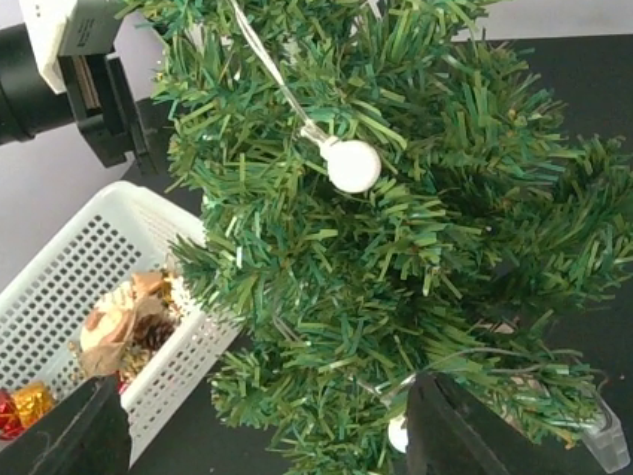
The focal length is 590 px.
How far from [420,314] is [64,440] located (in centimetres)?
18.5

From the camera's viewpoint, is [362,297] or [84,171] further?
[84,171]

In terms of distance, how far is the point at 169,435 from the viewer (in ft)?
1.871

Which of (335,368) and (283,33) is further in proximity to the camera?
(335,368)

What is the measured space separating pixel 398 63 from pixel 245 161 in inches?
2.68

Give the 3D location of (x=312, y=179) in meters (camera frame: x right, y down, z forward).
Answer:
(-0.002, -0.022, 0.223)

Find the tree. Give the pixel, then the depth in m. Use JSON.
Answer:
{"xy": [377, 213], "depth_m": 0.219}

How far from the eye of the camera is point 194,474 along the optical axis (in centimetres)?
53.6

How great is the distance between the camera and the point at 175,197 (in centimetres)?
78.7

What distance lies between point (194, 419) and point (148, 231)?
239mm

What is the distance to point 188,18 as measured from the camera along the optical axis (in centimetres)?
18.2

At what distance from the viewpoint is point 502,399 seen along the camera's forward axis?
0.240 m

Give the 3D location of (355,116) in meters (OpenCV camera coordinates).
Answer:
(0.011, -0.035, 0.168)

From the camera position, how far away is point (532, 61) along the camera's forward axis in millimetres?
658

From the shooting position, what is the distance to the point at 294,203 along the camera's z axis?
221mm

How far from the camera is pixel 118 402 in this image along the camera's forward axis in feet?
0.295

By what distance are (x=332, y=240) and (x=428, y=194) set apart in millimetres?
39

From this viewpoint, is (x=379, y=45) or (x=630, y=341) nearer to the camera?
(x=379, y=45)
